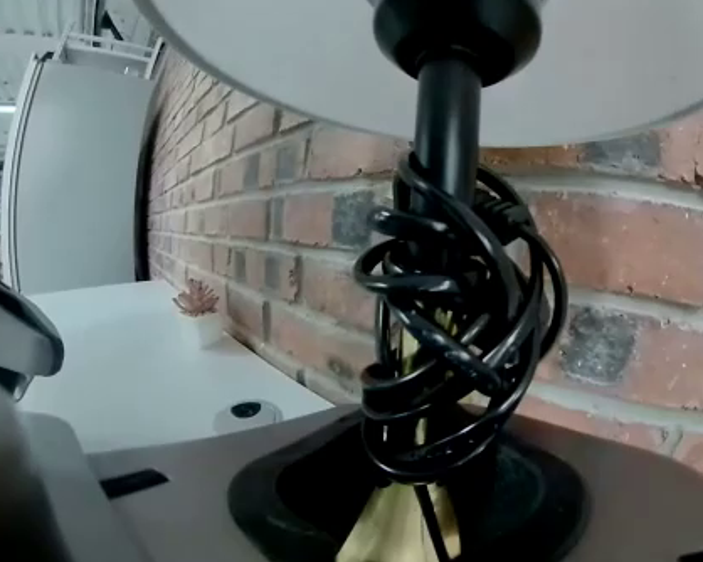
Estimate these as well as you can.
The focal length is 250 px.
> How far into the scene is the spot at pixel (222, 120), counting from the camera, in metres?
Depth: 0.373 metres.
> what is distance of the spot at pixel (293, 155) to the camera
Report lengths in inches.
About 9.6 inches.
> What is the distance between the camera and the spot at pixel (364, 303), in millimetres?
196 millimetres from the camera.
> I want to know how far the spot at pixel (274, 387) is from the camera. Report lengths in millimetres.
263 millimetres or so.
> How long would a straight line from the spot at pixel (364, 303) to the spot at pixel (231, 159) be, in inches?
Looks like 12.1 inches.
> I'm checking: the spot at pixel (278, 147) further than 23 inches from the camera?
No
